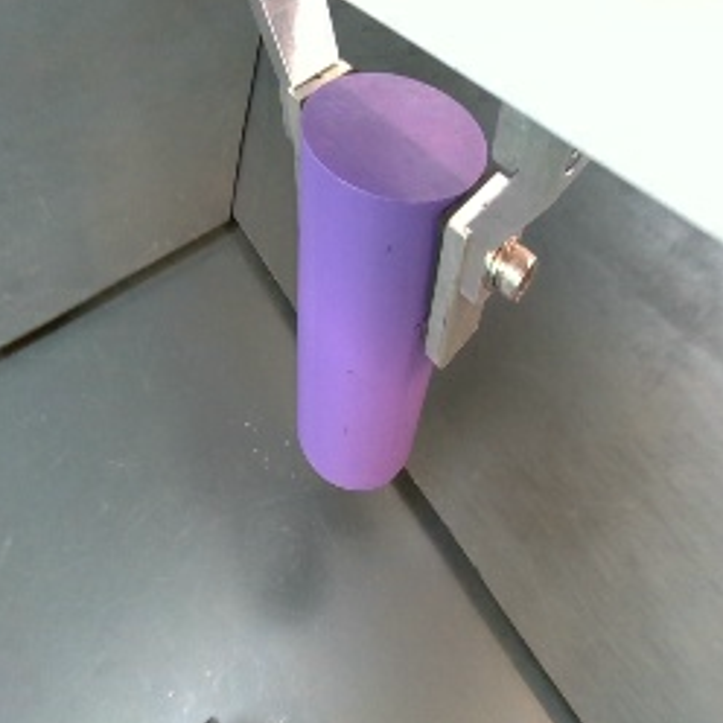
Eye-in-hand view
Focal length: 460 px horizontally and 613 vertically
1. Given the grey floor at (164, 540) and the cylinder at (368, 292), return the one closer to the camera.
The cylinder.
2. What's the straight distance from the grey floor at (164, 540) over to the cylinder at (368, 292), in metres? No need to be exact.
0.16 metres.
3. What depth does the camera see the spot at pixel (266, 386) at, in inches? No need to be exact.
11 inches.
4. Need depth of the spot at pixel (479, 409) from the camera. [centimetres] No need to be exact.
22 centimetres.
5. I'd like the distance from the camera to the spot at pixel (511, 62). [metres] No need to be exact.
0.07 metres.
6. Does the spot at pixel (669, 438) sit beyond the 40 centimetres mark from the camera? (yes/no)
No.
